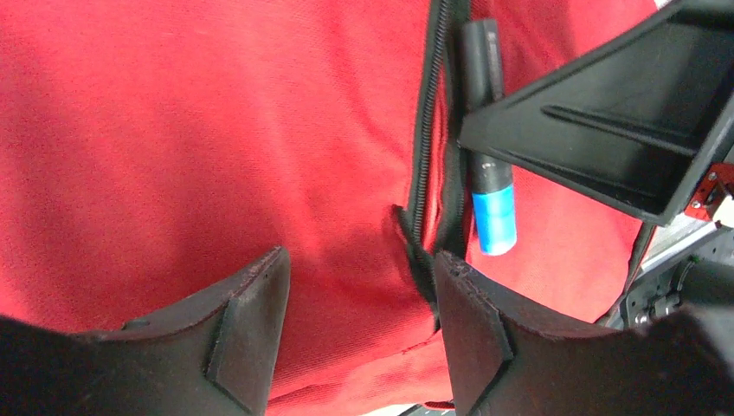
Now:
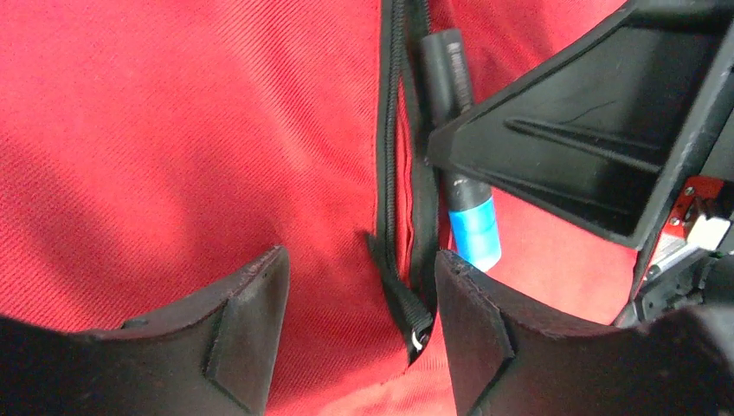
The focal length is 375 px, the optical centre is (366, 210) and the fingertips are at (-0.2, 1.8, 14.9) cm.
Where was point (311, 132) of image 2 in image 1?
[359, 107]
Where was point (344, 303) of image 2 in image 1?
[367, 276]
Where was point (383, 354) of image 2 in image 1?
[406, 323]
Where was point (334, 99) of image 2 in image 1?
[382, 76]
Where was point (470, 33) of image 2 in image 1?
[502, 26]
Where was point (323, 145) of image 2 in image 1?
[367, 120]
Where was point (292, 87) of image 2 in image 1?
[345, 61]
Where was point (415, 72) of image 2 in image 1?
[454, 58]
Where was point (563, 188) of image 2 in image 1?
[592, 171]
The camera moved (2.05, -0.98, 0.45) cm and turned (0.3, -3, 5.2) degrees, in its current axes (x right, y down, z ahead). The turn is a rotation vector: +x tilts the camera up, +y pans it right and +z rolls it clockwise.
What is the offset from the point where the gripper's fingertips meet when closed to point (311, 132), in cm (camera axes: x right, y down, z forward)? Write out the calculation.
Match in image 1: (359, 107)
Lens distortion: small
Without the rotation = (359, 107) rotated by (-0.3, 3, -5.2) degrees = (369, 109)
Disparity in x = 369 - 311 = 58 px
Pixels from centre = 369 - 366 = 3 px
Depth = (focal length × move right - pixels from centre × move ahead) / disparity = (375 × 2.05 - 3 × 0.45) / 58 = (768.75 - 1.35) / 58 = 767.4 / 58 = 13.2 cm
Right of the camera = (x - centre x) × depth / focal length = (311 - 366) × 13.2 / 375 = -1.9 cm
Down from the camera = (y - centre y) × depth / focal length = (132 - 210) × 13.2 / 375 = -2.7 cm
Offset = (right, down, depth) - fingertips = (-1.9, -2.7, 13.2) - (-0.2, 1.8, 14.9) = (-1.7, -4.5, -1.7) cm
Between the fingers? no
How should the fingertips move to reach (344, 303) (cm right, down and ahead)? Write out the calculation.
Match in image 1: (367, 276)
Lens distortion: small
Without the rotation = (367, 276) rotated by (-0.3, 3, -5.2) degrees = (393, 277)
Disparity in x = 393 - 344 = 49 px
Pixels from centre = 393 - 366 = 27 px
Depth = (focal length × move right - pixels from centre × move ahead) / disparity = (375 × 2.05 - 27 × 0.45) / 49 = (768.75 - 12.15) / 49 = 756.6 / 49 = 15.4 cm
Right of the camera = (x - centre x) × depth / focal length = (344 - 366) × 15.4 / 375 = -0.9 cm
Down from the camera = (y - centre y) × depth / focal length = (303 - 210) × 15.4 / 375 = 3.8 cm
Offset = (right, down, depth) - fingertips = (-0.9, 3.8, 15.4) - (-0.2, 1.8, 14.9) = (-0.7, 2.0, 0.5) cm
Between the fingers? maybe
